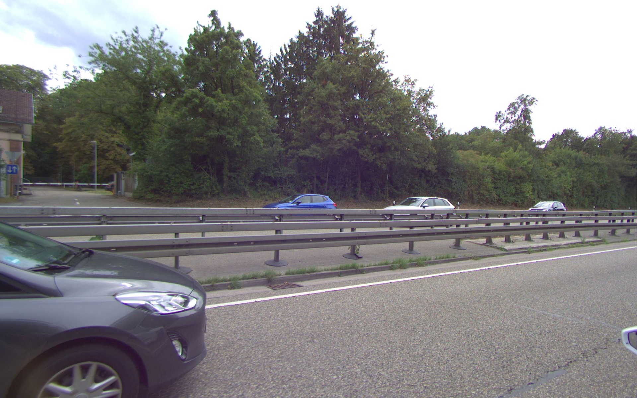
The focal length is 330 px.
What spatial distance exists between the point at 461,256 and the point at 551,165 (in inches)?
2579

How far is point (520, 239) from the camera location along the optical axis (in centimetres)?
1172

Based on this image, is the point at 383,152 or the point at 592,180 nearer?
the point at 383,152

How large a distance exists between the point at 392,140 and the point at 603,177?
46.6 meters

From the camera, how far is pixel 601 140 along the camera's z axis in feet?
217

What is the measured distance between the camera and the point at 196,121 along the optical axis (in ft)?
63.1

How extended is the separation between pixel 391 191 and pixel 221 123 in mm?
18447

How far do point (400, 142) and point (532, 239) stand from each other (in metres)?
17.0

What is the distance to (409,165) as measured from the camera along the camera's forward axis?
31801 mm

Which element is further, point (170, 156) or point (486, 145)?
point (486, 145)

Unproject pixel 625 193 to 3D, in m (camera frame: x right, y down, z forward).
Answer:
(65.63, -1.70, 70.44)

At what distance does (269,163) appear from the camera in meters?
25.0

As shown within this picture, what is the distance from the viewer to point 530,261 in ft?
27.1

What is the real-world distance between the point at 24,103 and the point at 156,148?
75.8 feet

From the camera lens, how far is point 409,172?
34340mm

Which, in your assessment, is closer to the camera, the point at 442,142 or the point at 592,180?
the point at 442,142

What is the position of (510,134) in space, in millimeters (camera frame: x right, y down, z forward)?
(29717, -10163, 51343)

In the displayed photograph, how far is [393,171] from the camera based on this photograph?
1258 inches

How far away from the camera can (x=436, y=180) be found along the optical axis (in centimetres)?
3571

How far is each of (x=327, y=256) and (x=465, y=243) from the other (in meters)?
5.39

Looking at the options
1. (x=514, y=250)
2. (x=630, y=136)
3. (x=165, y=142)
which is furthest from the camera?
(x=630, y=136)

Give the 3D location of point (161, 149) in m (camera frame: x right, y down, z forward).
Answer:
(-11.35, -3.57, 23.25)

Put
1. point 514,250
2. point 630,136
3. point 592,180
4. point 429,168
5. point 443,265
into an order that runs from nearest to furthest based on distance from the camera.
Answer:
point 443,265 → point 514,250 → point 429,168 → point 592,180 → point 630,136
